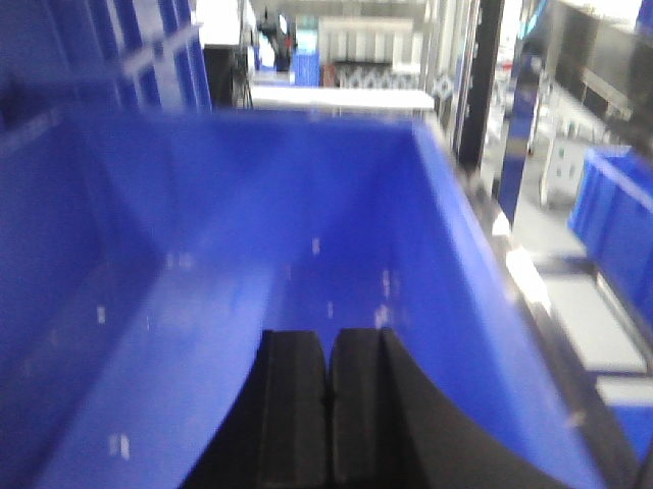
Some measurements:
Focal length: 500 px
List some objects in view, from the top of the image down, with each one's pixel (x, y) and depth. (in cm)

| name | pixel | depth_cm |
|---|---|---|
| blue plastic bin | [133, 54] | 53.9 |
| blue plastic bin | [612, 215] | 86.8 |
| blue plastic bin | [145, 261] | 54.9 |

